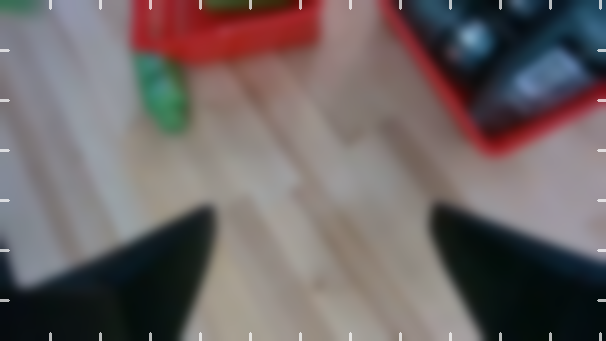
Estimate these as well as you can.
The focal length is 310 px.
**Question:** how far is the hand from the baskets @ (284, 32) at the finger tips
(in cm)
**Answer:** 17.1 centimetres

